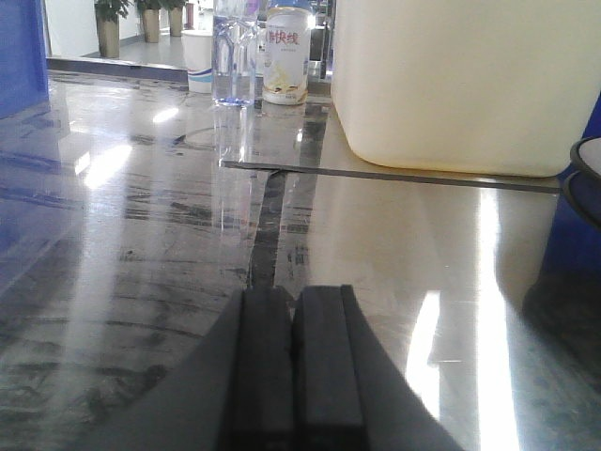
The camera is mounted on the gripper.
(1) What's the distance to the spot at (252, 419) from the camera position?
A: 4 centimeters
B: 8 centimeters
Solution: B: 8 centimeters
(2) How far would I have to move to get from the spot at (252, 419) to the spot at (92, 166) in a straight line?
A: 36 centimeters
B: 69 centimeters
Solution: A: 36 centimeters
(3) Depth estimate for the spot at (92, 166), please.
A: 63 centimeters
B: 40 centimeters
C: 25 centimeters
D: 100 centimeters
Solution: B: 40 centimeters
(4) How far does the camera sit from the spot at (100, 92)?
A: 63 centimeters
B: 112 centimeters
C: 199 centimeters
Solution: A: 63 centimeters
